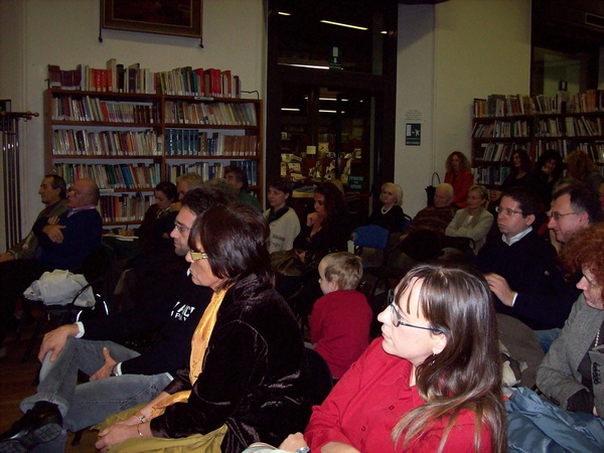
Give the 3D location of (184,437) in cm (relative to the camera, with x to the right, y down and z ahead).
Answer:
(-38, 68, 186)

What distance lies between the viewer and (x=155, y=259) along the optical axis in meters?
4.70

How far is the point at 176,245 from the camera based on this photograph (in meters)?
2.53

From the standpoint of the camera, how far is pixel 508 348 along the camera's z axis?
248cm

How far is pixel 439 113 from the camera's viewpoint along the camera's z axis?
29.1ft

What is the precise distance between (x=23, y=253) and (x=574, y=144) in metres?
7.43

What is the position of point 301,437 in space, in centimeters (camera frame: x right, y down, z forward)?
(0, 64, 176)

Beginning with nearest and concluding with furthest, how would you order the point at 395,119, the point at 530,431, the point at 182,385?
the point at 530,431, the point at 182,385, the point at 395,119

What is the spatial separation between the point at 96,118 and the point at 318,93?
3.30m

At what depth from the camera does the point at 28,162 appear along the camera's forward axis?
249 inches

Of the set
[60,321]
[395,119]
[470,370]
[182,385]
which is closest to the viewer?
[470,370]

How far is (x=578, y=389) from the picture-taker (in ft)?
6.97

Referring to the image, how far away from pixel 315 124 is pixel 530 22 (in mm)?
4185

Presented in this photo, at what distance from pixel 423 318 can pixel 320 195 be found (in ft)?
12.5

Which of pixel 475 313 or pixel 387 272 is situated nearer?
pixel 475 313

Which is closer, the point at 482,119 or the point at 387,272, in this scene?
the point at 387,272

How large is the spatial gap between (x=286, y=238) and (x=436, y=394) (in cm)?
398

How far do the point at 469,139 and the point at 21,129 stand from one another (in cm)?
645

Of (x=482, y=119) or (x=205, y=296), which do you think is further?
(x=482, y=119)

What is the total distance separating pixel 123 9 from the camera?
6.59 meters

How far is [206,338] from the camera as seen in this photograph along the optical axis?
202 centimetres

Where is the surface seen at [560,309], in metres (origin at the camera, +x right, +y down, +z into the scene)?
(1.22, 0.39, 2.75)

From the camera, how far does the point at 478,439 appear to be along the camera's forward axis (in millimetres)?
1360
